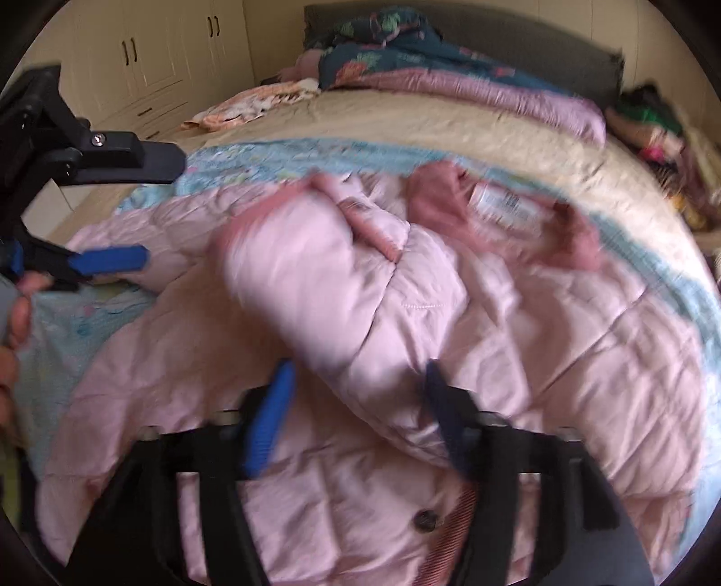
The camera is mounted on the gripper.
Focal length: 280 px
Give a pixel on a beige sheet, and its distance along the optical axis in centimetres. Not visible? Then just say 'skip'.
(406, 122), 55 centimeters
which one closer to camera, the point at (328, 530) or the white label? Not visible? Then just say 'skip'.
The point at (328, 530).
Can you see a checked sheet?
No.
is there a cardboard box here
No.
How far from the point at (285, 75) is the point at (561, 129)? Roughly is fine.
About 136 centimeters.
